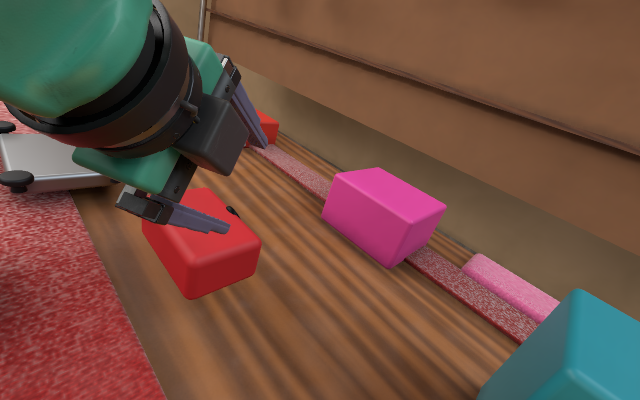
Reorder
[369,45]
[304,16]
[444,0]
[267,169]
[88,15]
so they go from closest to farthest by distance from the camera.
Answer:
[88,15], [267,169], [444,0], [369,45], [304,16]

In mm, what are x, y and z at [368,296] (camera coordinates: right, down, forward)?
(83, 166, 502)

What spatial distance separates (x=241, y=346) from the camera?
361 millimetres

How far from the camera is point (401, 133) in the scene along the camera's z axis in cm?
168.5

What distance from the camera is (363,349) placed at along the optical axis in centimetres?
40.7

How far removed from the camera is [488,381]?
384 mm

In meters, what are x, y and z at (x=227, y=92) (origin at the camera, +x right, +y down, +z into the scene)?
(-0.056, -0.065, 0.178)

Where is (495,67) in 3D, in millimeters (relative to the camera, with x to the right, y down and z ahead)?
(799, -603, 1330)

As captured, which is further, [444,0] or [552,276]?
[552,276]

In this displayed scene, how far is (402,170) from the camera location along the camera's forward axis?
2.828m

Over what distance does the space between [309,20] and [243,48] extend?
0.803m

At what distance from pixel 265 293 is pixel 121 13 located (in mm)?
406

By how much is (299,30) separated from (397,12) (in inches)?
30.40

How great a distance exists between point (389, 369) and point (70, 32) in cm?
44.4

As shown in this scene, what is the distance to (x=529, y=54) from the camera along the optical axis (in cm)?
124.1

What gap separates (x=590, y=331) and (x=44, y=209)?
2.249 feet

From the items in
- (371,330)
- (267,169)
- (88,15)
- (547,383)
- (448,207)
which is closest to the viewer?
(88,15)

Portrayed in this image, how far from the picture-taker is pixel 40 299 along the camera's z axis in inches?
12.87

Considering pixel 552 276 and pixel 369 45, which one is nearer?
pixel 369 45

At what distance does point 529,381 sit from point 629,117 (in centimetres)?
134.9

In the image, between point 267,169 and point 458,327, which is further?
point 267,169

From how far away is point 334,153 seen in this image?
3.362m

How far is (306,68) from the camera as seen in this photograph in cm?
209.2
